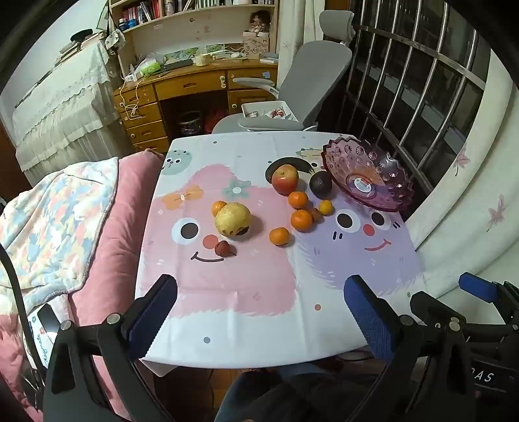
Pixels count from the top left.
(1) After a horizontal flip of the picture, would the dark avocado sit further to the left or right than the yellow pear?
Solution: Left.
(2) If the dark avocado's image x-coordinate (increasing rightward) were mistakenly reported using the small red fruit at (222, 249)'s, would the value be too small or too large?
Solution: Too small.
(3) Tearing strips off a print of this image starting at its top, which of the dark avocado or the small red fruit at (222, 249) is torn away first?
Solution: The dark avocado.
